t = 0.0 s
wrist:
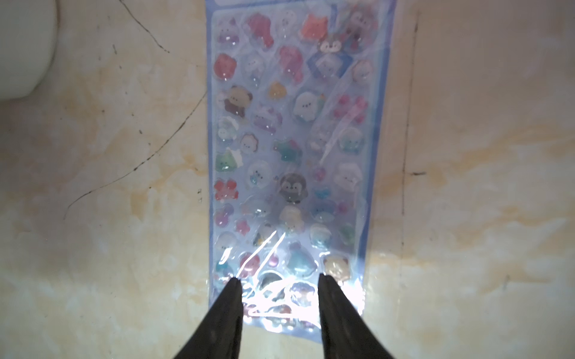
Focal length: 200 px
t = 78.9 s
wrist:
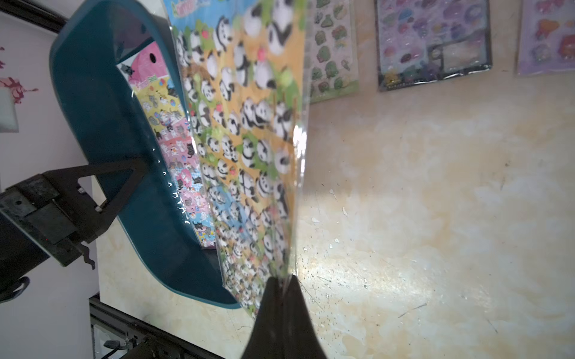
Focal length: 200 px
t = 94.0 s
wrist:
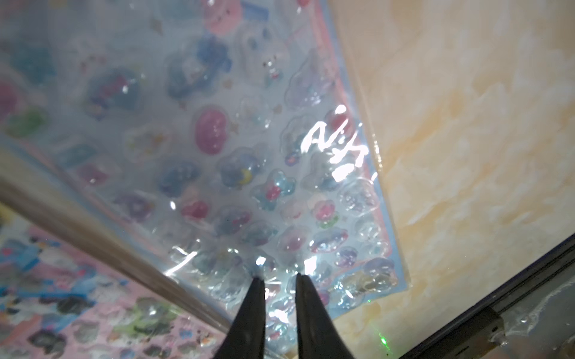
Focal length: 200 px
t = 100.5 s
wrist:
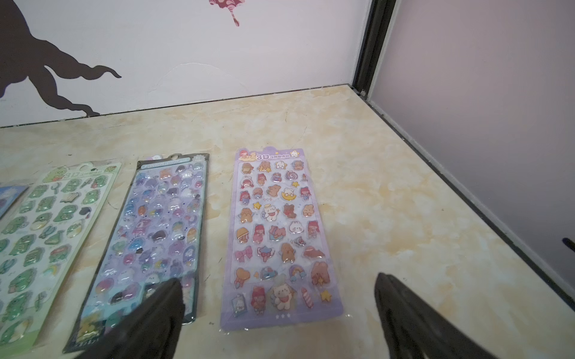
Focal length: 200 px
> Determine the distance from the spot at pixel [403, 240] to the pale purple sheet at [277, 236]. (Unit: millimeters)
125
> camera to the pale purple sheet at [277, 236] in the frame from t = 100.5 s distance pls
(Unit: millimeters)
201
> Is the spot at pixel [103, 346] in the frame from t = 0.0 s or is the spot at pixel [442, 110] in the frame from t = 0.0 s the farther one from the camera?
spot at pixel [103, 346] in the frame from t = 0.0 s
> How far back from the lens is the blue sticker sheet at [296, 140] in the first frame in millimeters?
111
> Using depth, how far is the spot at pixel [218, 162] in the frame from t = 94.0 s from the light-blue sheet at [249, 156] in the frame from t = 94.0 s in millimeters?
11
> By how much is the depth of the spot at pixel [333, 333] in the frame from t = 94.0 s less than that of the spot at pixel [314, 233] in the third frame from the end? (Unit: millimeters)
211
